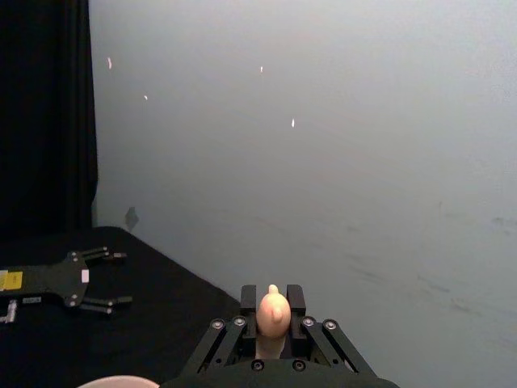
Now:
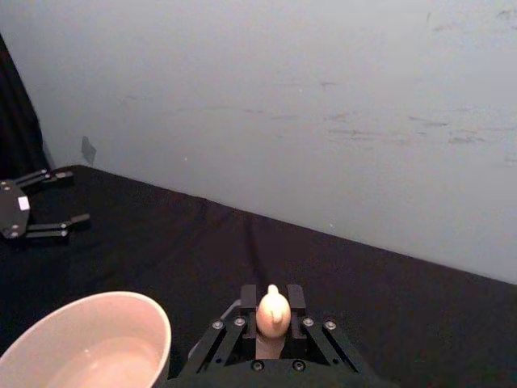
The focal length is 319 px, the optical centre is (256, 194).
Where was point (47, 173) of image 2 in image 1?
[106, 250]
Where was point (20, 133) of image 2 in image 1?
[79, 189]
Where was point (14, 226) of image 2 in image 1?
[74, 296]
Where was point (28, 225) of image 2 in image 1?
[84, 297]
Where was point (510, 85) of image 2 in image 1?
[505, 276]
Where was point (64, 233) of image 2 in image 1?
[109, 310]
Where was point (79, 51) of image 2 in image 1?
[152, 141]
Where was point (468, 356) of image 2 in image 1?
out of view
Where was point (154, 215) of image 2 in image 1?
[176, 298]
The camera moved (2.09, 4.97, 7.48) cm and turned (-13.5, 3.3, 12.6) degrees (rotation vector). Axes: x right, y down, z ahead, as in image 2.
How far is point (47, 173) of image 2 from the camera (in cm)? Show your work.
Match in image 1: (106, 250)
Lens distortion: small
Corrected for the turn = (106, 250) rotated by (13.5, -3.3, -12.6) degrees = (95, 209)
Parallax in x = 95 - 47 = 48 px
Pixels from centre = 95 - 256 = -161 px
Depth = (focal length · move right - pixels from centre · move ahead) / parallax = (319 · 2.09 - (-161) · 7.48) / 48 = (666.71 - (-1204.28)) / 48 = 1870.99 / 48 = 39.0 cm
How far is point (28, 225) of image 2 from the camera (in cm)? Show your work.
Match in image 1: (84, 297)
Lens distortion: small
Corrected for the turn = (84, 297) rotated by (13.5, -3.3, -12.6) degrees = (89, 256)
Parallax in x = 89 - 28 = 61 px
Pixels from centre = 89 - 256 = -167 px
Depth = (focal length · move right - pixels from centre · move ahead) / parallax = (319 · 2.09 - (-167) · 7.48) / 61 = (666.71 - (-1249.16)) / 61 = 1915.87 / 61 = 31.4 cm
